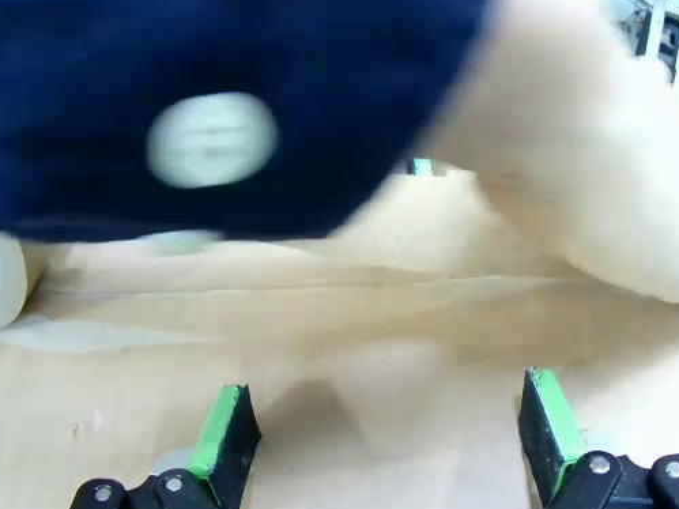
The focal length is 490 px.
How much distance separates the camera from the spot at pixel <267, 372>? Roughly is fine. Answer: about 28 centimeters
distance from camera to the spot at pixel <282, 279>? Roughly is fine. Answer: about 33 centimeters
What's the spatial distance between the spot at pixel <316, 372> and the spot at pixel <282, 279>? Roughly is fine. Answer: about 8 centimeters
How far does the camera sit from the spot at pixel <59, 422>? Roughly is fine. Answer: about 25 centimeters
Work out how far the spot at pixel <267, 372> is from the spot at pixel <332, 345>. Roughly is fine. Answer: about 4 centimeters
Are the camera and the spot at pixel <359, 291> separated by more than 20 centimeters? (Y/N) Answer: Y
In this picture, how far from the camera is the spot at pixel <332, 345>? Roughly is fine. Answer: about 29 centimeters
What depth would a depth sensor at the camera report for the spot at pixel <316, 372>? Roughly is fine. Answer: about 28 centimeters
